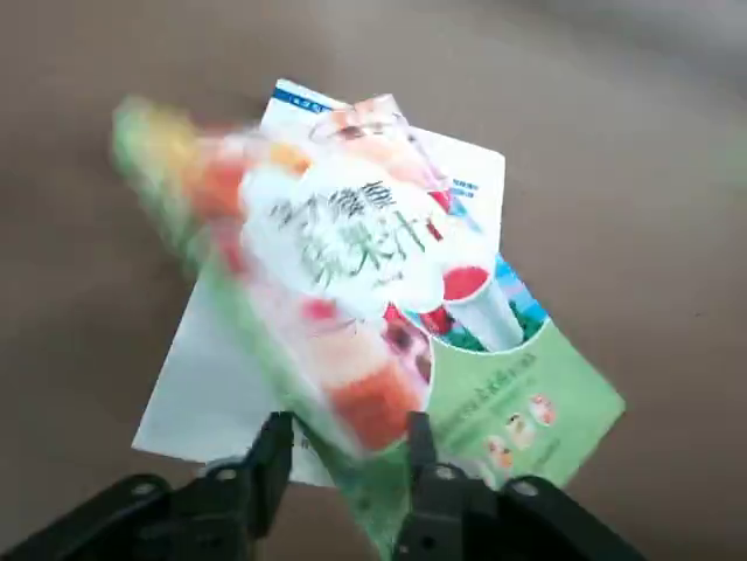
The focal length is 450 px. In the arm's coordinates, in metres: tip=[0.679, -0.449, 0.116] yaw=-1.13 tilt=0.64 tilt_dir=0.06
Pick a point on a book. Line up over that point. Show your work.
Book: at (374, 410)
Spot straight below the gripper: (330, 449)
Offset right in the picture ~ 0.020 m
Offset up in the picture ~ 0.019 m
Picture right, in the arm's axes = (cos(yaw), sin(yaw)) = (cos(-1.13), sin(-1.13)) = (0.427, -0.904)
Picture up, in the arm's axes = (-sin(yaw), cos(yaw)) = (0.904, 0.427)
Move = offset right * picture right + offset up * picture up = 0.020 * (0.427, -0.904) + 0.019 * (0.904, 0.427) = (0.026, -0.010) m
Target = tip + move = (0.679, -0.449) + (0.026, -0.010) = (0.705, -0.459) m
Length of the move = sqrt(0.026**2 + (-0.010)**2) = 0.028 m
Already lined up (within 0.02 m)? 0.028 >= 0.02, so no
